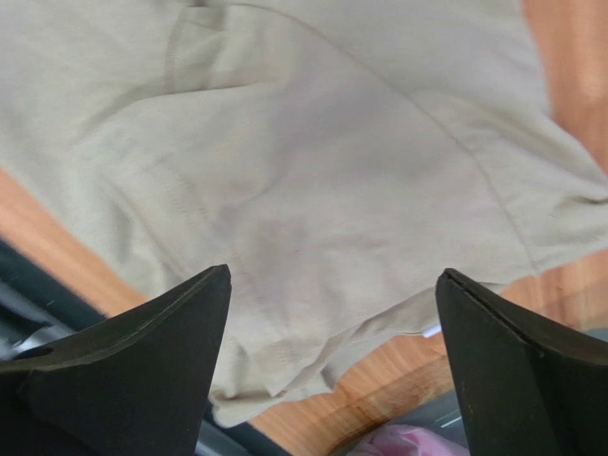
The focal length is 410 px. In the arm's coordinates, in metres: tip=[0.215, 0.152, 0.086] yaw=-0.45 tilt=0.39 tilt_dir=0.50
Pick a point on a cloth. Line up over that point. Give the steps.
Cloth: pixel (308, 141)
Going straight down, the gripper lands at: (298, 185)
Error right in the picture ≈ 0.007 m
Error up in the picture ≈ 0.023 m
Picture right, in the arm's axes = (cos(yaw), sin(yaw)) = (cos(-0.45), sin(-0.45)) = (0.900, -0.435)
Picture up, in the arm's axes = (-sin(yaw), cos(yaw)) = (0.435, 0.900)
Move = error right · picture right + error up · picture up = 0.007 · (0.900, -0.435) + 0.023 · (0.435, 0.900) = (0.016, 0.018) m
Goal = tip + move = (0.215, 0.152) + (0.016, 0.018) = (0.231, 0.170) m
Distance to move = √(0.016² + 0.018²) = 0.024 m
Lined up already (within 0.02 m)? 0.024 ≥ 0.02, so no
